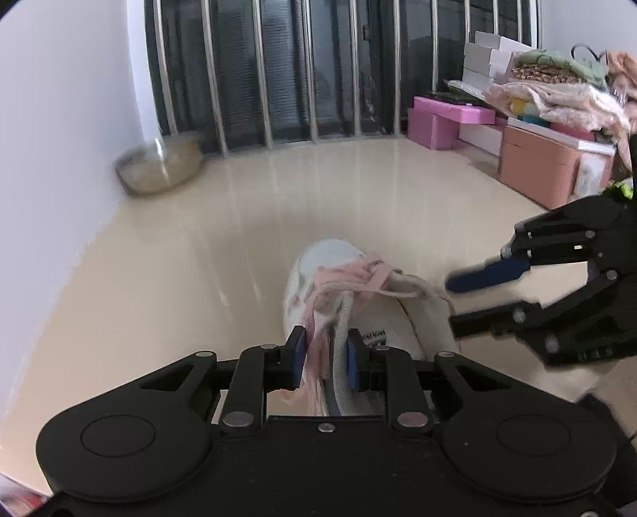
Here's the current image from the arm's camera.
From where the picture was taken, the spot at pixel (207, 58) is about 586 millimeters away.
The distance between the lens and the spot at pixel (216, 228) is 456 millimeters.
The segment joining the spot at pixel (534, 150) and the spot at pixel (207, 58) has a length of 786 millimeters.
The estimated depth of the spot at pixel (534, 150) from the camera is 429 millimeters.
